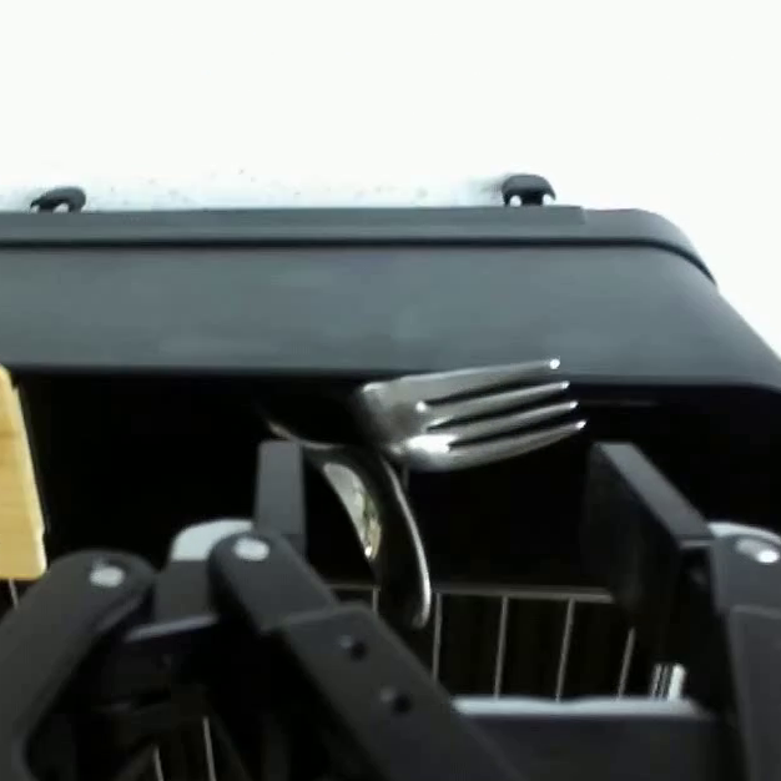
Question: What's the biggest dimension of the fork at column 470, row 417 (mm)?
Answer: 47mm

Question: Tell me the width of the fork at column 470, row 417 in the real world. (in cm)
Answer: 2.2cm

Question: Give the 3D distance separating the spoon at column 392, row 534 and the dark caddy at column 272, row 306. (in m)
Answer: 0.071m

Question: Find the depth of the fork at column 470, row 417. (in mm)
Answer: 208mm

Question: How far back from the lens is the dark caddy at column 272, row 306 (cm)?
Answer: 25.3cm

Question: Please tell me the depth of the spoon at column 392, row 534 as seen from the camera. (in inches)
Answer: 9.1in

